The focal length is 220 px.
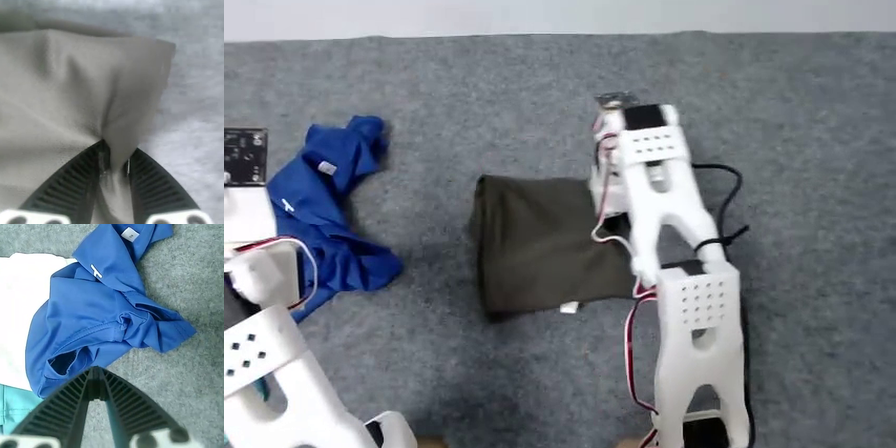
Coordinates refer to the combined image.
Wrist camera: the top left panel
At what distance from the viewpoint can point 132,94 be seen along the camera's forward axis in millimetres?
115

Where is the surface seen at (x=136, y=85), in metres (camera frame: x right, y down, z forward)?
(0.013, -0.014, 0.112)

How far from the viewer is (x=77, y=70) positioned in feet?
0.36

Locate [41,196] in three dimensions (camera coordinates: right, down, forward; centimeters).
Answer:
(-2.7, 3.3, 8.7)

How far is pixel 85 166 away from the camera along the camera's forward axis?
4.24 inches

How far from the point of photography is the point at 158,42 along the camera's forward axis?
0.10m

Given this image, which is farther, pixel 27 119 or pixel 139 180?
pixel 27 119

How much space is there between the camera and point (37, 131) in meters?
0.13

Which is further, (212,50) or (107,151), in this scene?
(107,151)

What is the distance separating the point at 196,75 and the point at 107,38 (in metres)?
0.05

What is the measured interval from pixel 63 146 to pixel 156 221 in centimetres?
7.6

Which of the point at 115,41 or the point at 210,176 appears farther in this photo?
the point at 210,176

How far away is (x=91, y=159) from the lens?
11.3 centimetres

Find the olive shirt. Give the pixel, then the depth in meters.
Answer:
(44, 93), 0.118 meters

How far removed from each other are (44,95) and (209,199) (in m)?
0.14

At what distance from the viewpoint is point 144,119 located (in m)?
0.12

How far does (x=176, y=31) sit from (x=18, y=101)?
9.0cm

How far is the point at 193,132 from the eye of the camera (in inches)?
5.02
